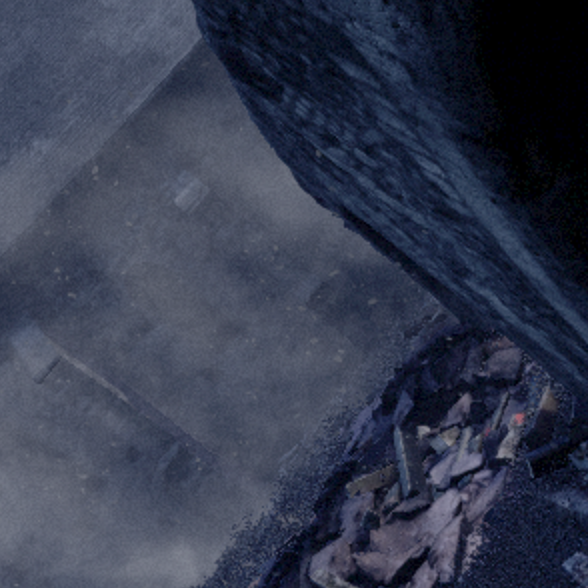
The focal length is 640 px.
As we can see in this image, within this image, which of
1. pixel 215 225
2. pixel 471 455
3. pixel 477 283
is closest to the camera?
pixel 477 283

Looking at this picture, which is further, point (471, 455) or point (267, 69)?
point (471, 455)

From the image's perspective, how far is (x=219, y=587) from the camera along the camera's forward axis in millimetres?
11382

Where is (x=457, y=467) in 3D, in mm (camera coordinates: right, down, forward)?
(1861, 1955, 6968)

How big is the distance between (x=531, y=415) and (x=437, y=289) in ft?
9.39

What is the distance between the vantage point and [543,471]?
4.92 metres

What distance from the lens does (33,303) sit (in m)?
14.5

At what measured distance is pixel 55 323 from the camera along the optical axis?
14.5 m

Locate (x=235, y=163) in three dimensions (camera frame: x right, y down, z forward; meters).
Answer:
(-1.14, -2.84, 14.50)

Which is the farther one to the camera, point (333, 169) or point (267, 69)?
point (333, 169)

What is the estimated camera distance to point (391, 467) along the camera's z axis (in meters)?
7.95

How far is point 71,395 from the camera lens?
1341cm

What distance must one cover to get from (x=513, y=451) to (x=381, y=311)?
8.59 meters

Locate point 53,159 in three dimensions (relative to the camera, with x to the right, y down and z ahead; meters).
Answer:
(-4.84, -2.81, 14.70)

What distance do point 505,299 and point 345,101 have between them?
5.74 ft

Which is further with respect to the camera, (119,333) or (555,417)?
(119,333)

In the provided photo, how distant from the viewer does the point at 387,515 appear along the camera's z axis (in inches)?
285

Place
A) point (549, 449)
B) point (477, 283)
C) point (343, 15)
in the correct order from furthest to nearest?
point (549, 449), point (477, 283), point (343, 15)

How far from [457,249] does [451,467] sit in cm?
426

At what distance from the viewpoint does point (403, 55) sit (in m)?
1.55

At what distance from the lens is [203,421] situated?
1470cm

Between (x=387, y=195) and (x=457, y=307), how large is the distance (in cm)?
482

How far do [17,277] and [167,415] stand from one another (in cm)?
413
